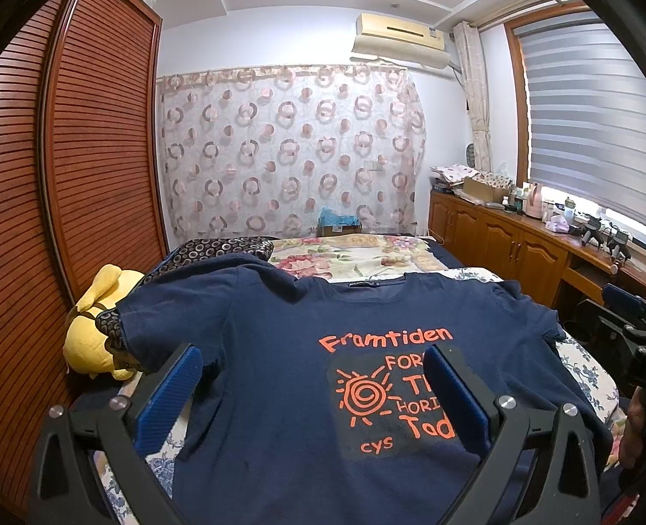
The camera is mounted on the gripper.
closer to viewer the spot at (169, 237) vs the navy T-shirt at (273, 361) ... the navy T-shirt at (273, 361)
the spot at (247, 155) distance from lens ... 1928 millimeters
measured distance the navy T-shirt at (273, 361) to the yellow plush toy at (91, 326) ... 530 millimeters
distance camera to the yellow plush toy at (91, 326) ... 445 millimeters
depth reading for the spot at (337, 464) ... 176 millimeters
the spot at (283, 458)/the spot at (466, 153) farther from lens ... the spot at (466, 153)
